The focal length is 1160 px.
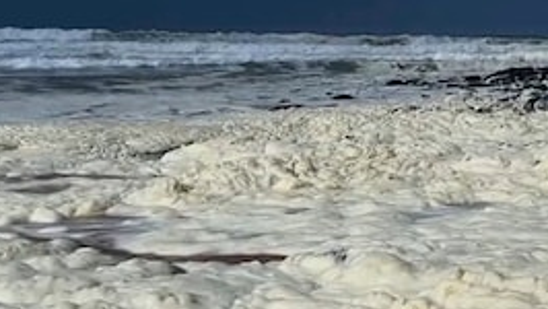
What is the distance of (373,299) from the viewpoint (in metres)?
4.66

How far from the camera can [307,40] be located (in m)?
53.9

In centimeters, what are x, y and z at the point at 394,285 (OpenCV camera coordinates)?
(51, 56, 490)

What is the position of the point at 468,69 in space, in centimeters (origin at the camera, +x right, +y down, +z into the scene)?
(569, -251, 3375)

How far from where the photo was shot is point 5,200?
845 cm

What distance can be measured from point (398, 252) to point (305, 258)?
47 cm

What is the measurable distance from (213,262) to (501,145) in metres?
4.63

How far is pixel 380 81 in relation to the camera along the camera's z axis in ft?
90.2

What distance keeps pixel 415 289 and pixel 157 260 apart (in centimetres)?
184

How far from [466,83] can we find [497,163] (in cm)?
1627

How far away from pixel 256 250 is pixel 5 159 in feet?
16.7

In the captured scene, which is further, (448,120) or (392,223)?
(448,120)

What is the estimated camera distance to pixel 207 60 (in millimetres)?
38377

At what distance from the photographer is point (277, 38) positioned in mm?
54821

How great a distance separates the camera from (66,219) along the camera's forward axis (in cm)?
773

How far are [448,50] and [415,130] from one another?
3577 cm

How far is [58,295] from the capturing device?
4994 millimetres

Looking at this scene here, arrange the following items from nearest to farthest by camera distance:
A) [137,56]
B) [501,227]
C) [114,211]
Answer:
1. [501,227]
2. [114,211]
3. [137,56]

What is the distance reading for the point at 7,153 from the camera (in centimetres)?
1134

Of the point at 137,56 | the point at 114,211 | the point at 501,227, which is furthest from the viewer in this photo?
the point at 137,56

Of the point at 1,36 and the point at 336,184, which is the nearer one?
the point at 336,184

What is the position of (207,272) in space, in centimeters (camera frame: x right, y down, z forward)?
(-31, 55, 543)

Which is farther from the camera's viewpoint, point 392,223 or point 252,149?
point 252,149
